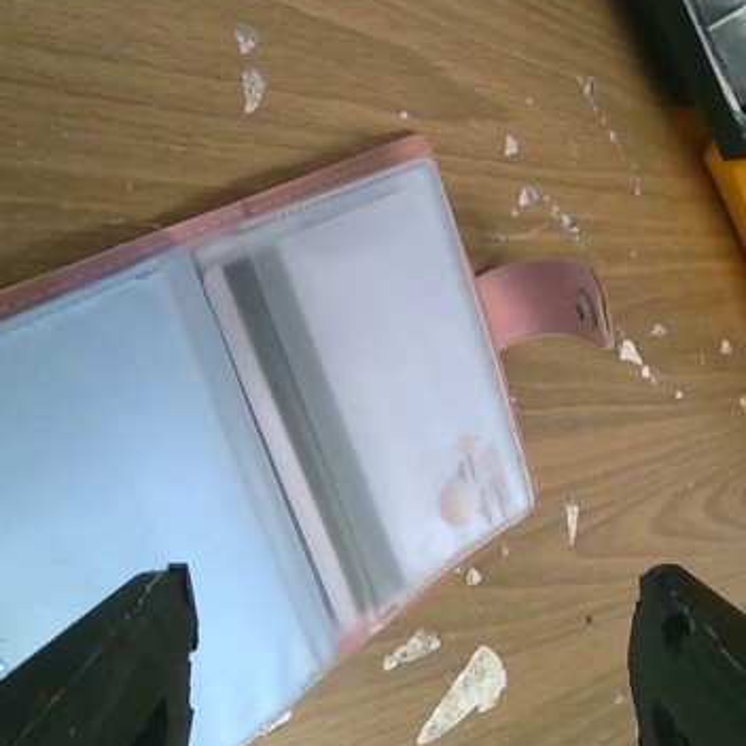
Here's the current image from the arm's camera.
By how much, and which way, is the salmon-pink book-style card holder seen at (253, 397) off to the side of the gripper?
(A) left: 3.1 centimeters (B) right: 3.1 centimeters
A
How far forward, along the gripper's axis, is the salmon-pink book-style card holder from the tips of the jaws?
(A) 7.2 centimeters (B) 2.5 centimeters (C) 1.5 centimeters (D) 4.3 centimeters
A
